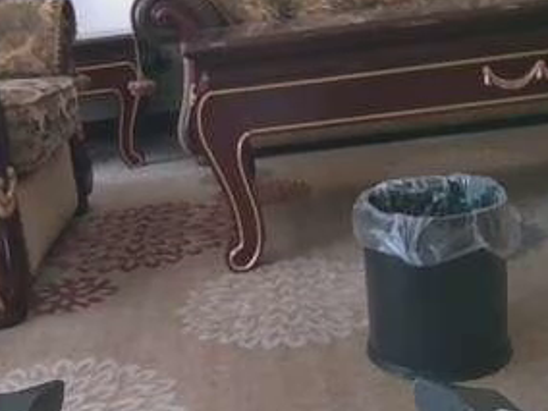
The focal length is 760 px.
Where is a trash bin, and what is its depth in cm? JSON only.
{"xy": [440, 234], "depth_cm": 107.6}
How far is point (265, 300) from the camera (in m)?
1.56
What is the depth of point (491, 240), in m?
1.09
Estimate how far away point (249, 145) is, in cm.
161.8
